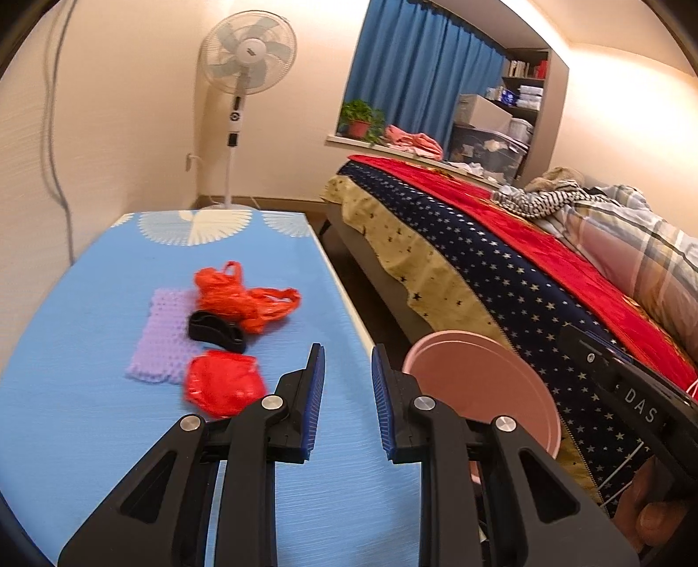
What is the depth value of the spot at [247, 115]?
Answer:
119.4 centimetres.
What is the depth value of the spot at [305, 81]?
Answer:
119.1 centimetres.
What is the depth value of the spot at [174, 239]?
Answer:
42.6 centimetres.
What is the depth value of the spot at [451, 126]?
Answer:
216.8 centimetres.
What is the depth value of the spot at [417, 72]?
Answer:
180.9 centimetres.
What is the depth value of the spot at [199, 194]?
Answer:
134.9 centimetres.
